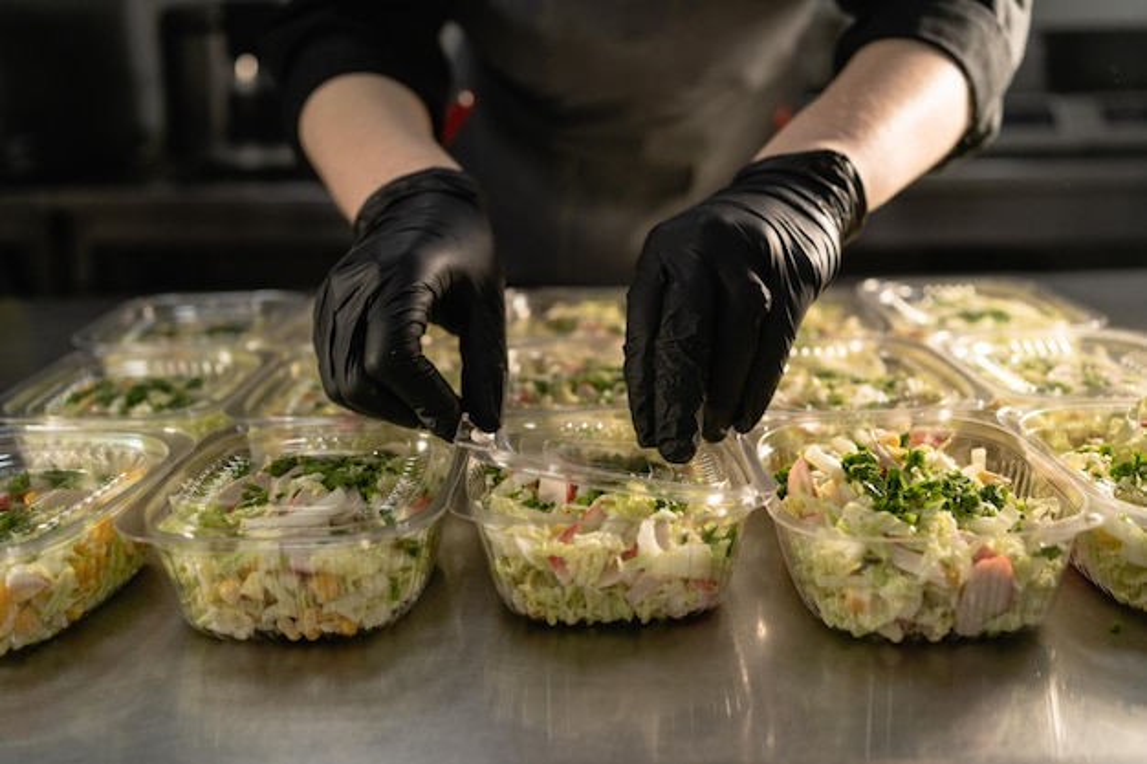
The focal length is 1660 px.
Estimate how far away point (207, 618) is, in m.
0.760
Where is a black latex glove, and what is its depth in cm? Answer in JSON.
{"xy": [731, 297], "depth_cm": 78.4}
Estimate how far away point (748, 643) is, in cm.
75.2
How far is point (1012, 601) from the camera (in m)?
0.742
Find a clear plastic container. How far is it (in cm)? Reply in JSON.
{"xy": [918, 521], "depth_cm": 75.3}
